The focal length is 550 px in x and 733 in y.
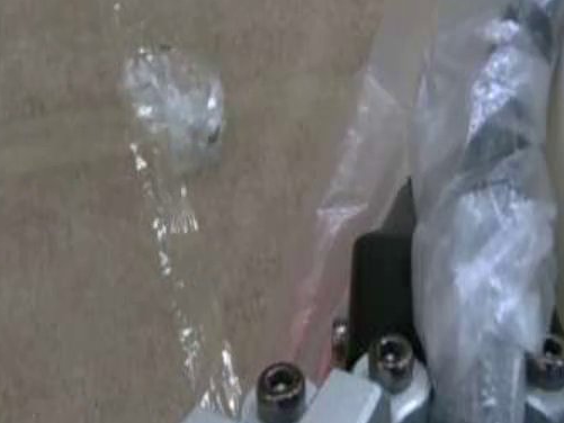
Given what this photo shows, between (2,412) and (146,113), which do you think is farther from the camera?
(146,113)

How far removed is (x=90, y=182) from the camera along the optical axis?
550 millimetres

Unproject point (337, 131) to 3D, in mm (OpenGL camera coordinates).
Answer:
(67, 71, -645)

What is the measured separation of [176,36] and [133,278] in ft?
0.721

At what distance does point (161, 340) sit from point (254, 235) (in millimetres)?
120

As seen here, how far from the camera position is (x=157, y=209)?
55.7 centimetres

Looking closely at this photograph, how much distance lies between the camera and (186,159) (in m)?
0.566

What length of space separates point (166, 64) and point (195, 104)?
4.9 cm

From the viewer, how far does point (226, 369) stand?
516 millimetres

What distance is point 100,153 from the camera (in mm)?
563

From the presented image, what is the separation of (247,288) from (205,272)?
4.1cm

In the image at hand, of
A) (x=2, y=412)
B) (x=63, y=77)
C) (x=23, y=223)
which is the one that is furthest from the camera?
(x=63, y=77)

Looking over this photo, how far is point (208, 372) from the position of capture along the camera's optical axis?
51.1 centimetres

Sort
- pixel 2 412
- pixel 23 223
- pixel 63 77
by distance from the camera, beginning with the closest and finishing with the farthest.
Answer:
pixel 2 412 < pixel 23 223 < pixel 63 77

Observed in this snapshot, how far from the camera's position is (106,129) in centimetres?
57.4

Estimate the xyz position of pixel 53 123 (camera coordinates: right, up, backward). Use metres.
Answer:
(-0.210, 0.062, -0.563)

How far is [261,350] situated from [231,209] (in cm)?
11.5

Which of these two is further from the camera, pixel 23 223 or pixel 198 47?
pixel 198 47

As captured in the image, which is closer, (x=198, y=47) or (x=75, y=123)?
(x=75, y=123)

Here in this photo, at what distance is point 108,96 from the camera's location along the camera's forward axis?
23.17 inches

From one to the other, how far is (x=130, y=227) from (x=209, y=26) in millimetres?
211

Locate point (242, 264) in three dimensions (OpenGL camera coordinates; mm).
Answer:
(-36, -39, -556)

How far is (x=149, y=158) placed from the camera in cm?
57.5
